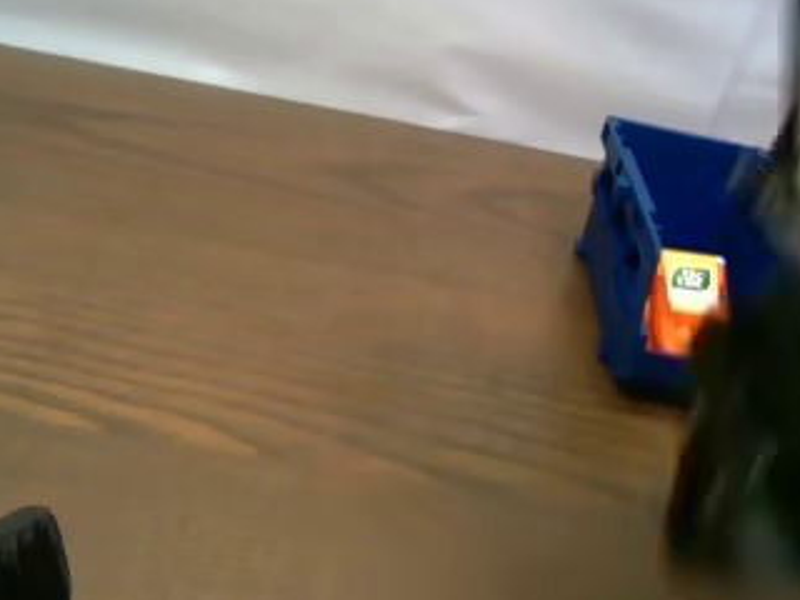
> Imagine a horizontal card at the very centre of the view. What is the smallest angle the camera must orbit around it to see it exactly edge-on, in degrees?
Roughly 35°.
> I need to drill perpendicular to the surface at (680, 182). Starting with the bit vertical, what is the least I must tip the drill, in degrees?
Roughly 86°.
